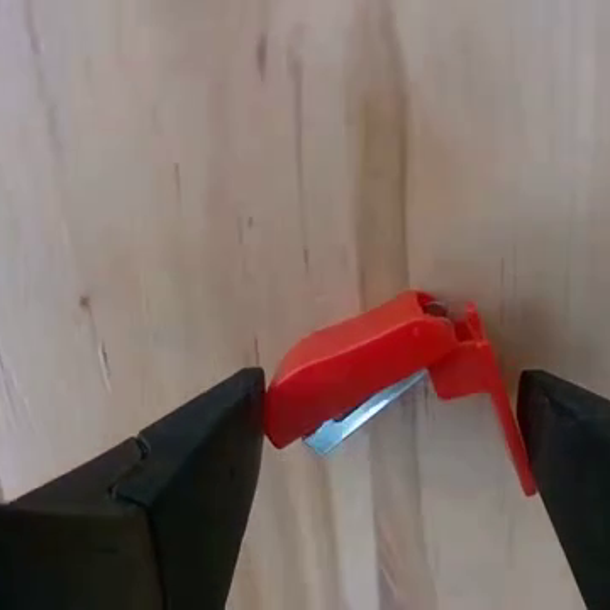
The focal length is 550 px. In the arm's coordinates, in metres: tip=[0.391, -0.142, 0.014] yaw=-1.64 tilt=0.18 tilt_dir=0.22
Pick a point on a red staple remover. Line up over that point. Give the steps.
Red staple remover: at (383, 368)
Spot straight below the gripper: (395, 396)
Error right in the image ≈ -0.003 m
Error up in the image ≈ 0.011 m
Image right, in the arm's axes = (cos(yaw), sin(yaw)) = (cos(-1.64), sin(-1.64)) = (-0.069, -0.998)
Image up, in the arm's axes = (-sin(yaw), cos(yaw)) = (0.998, -0.069)
Move = error right × image right + error up × image up = -0.003 × (-0.069, -0.998) + 0.011 × (0.998, -0.069) = (0.011, 0.002) m
Goal = tip + move = (0.391, -0.142) + (0.011, 0.002) = (0.402, -0.140) m
Length of the move = √(0.011² + 0.002²) = 0.011 m
Lined up before moving (within 0.02 m)? 0.011 < 0.02, so yes
